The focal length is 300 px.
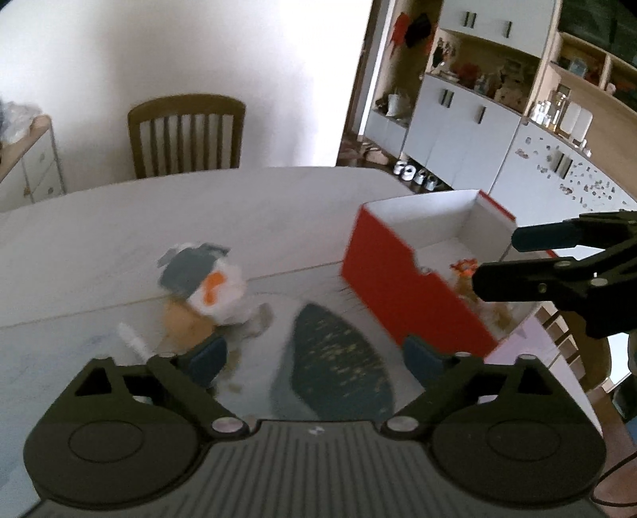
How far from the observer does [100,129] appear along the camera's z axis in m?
0.81

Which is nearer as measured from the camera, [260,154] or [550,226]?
[550,226]

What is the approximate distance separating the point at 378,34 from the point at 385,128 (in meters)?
1.04

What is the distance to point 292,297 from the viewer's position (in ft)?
1.16

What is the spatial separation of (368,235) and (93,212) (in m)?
0.45

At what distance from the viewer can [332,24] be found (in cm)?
91.6

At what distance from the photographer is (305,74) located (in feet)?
3.43

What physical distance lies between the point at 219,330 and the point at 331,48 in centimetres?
120.4

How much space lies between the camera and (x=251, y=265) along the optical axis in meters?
0.38

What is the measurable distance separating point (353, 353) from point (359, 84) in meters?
3.17

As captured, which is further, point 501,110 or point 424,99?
point 424,99

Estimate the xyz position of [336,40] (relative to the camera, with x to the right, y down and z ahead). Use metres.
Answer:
(0.076, -0.930, 0.976)

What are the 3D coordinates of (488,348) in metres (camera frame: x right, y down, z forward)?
(0.147, 0.071, 0.219)

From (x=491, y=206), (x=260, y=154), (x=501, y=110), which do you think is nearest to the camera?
(x=491, y=206)

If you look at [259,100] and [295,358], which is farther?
[259,100]

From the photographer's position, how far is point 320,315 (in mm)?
340

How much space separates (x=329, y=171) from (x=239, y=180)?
196mm

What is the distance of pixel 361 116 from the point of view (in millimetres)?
2859

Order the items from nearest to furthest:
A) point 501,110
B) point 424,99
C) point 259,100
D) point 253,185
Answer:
point 253,185 < point 259,100 < point 501,110 < point 424,99

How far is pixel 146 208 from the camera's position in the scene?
0.42 meters

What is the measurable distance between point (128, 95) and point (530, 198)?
2.22m

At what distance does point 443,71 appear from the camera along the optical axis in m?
2.03

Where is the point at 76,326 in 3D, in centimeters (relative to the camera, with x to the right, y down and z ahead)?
(-27.7, 7.0, 25.3)
